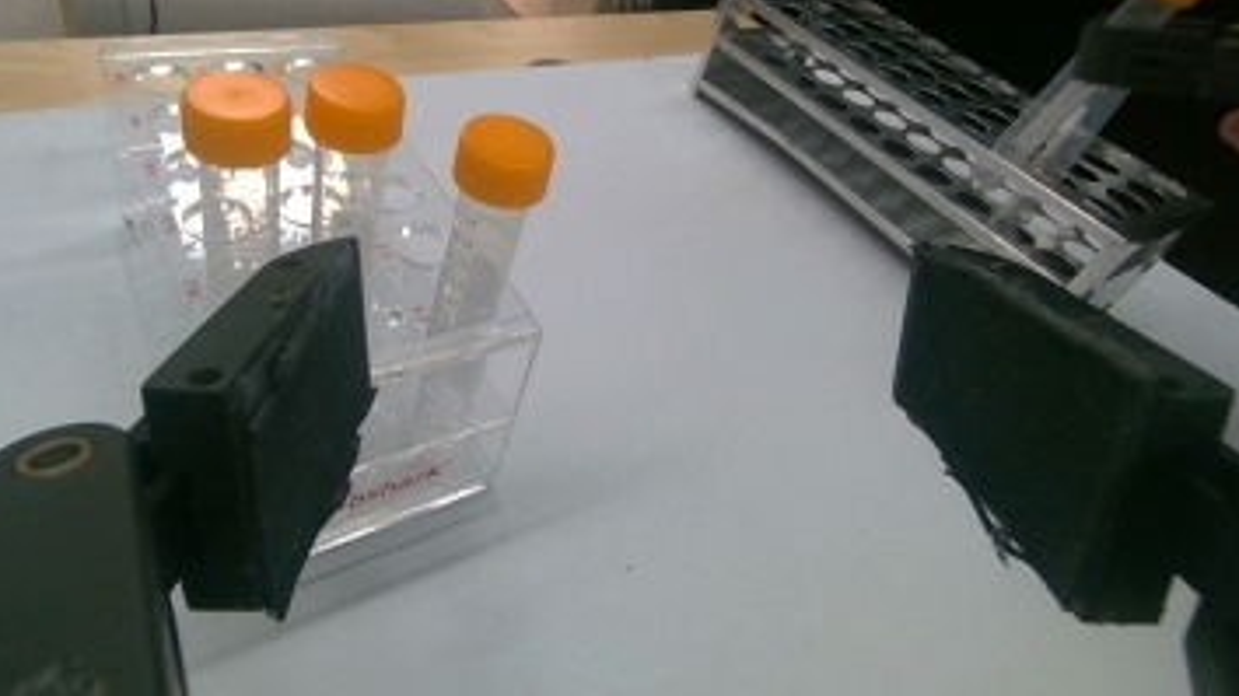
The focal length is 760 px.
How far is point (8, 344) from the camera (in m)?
0.234
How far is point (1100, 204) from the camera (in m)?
0.324
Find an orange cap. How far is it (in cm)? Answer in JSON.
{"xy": [232, 103], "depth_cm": 14.8}
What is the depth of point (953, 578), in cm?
25.1
